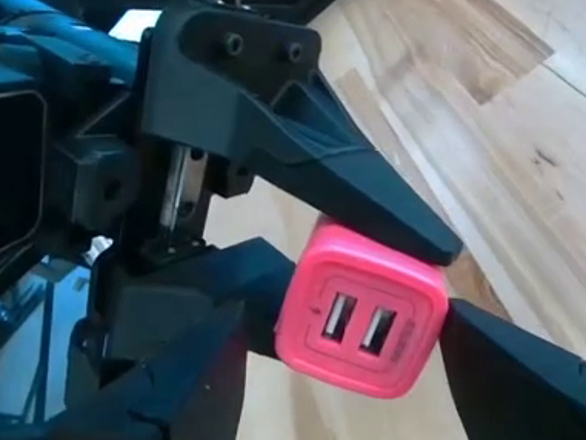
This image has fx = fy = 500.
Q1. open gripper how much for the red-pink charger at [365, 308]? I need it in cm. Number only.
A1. 3.2

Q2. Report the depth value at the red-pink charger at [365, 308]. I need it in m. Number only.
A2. 0.105

